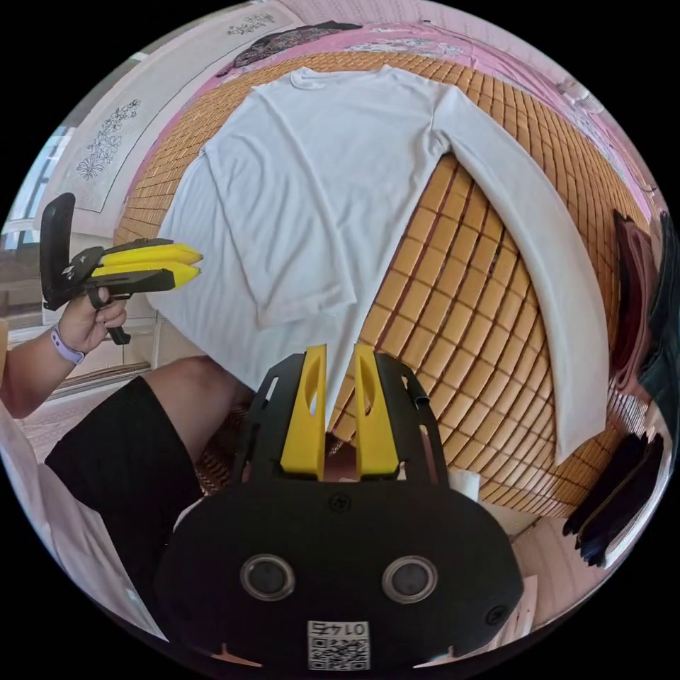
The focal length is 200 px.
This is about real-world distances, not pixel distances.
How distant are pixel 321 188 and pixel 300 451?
24.8 cm

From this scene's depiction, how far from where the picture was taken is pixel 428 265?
0.171m

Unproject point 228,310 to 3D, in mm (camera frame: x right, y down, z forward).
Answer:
(-145, -46, 231)

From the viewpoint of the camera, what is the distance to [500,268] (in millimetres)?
149

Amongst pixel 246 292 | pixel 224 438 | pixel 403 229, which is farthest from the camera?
pixel 224 438

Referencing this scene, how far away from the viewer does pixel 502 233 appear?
0.143 metres

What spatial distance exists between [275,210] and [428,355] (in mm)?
238

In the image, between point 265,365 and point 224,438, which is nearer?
point 265,365

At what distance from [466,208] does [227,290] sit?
296 millimetres

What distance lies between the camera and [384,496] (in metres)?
0.044

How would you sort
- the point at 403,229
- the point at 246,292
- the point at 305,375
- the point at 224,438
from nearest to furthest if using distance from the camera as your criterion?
the point at 305,375
the point at 403,229
the point at 246,292
the point at 224,438

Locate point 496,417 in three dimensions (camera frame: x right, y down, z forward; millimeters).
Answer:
(166, 76, 164)

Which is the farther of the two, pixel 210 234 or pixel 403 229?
pixel 210 234

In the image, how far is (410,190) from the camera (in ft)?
0.535

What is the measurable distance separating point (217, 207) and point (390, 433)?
13.85 inches

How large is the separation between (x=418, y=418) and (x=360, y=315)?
132 millimetres

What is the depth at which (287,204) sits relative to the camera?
0.640 feet

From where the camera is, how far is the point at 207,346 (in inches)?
9.95

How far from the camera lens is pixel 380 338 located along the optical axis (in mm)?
190

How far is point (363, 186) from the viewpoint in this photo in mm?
174

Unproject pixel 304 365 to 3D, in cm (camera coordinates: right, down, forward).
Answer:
(-1.8, 1.0, 9.7)

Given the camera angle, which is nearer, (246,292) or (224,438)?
(246,292)

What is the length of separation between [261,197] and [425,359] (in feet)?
0.904
